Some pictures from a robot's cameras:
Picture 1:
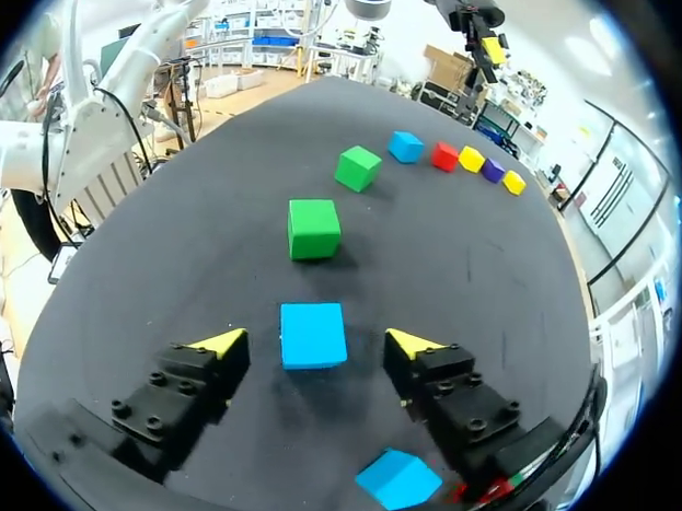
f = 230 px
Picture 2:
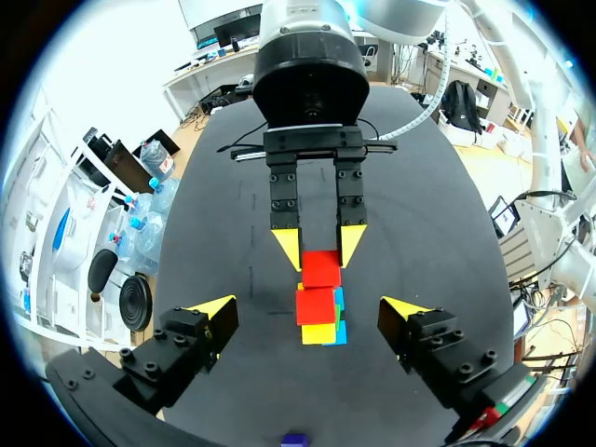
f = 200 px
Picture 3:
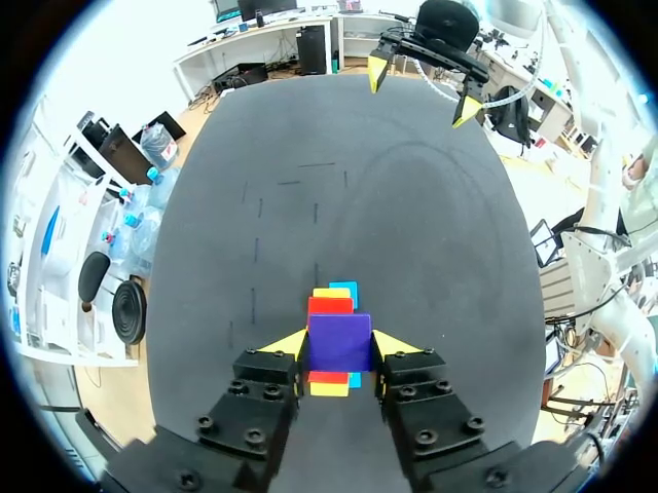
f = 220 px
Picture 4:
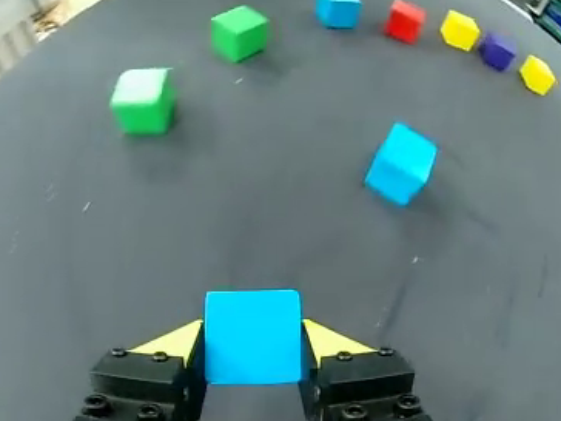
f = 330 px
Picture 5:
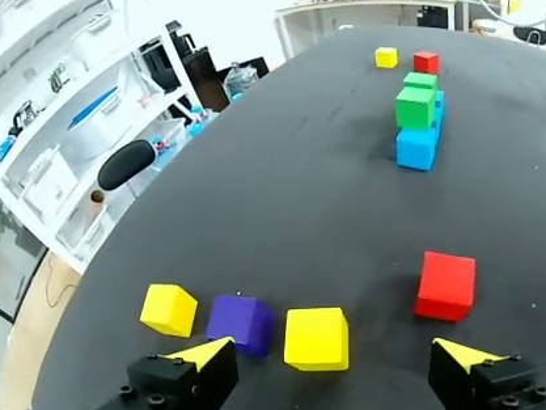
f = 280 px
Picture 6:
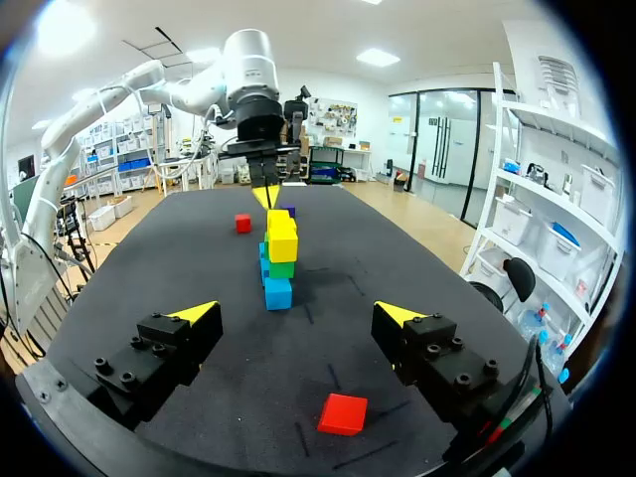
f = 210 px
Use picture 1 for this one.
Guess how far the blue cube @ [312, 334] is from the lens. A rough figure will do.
0.10 m
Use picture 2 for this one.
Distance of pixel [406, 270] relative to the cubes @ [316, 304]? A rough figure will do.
0.18 m
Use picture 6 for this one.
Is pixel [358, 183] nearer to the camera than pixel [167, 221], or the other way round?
pixel [167, 221]
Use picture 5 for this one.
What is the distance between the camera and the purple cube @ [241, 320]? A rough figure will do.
0.15 m
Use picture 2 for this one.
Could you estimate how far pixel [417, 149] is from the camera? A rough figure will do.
0.36 m
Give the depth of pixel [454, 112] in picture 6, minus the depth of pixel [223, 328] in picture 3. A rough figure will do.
2.30 m
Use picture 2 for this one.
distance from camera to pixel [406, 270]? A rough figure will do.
0.26 m
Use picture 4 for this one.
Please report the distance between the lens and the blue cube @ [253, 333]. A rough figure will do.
0.09 m
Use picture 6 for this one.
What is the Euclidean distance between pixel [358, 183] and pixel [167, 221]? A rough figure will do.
4.30 m
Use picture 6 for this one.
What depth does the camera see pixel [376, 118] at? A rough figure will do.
4.28 m
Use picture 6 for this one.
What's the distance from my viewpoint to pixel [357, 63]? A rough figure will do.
3.02 m
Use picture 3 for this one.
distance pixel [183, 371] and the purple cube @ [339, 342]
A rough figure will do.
0.29 m
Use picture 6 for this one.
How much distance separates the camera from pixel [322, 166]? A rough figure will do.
4.09 m
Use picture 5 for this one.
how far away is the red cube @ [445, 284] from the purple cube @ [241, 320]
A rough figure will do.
0.12 m
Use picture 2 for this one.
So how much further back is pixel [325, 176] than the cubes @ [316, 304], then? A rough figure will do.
0.20 m
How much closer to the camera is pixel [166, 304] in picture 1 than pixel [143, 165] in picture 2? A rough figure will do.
1.21 m
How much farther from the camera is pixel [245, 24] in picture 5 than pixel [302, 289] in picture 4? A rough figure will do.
2.13 m
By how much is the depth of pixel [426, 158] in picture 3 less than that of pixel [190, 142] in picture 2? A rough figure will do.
1.47 m
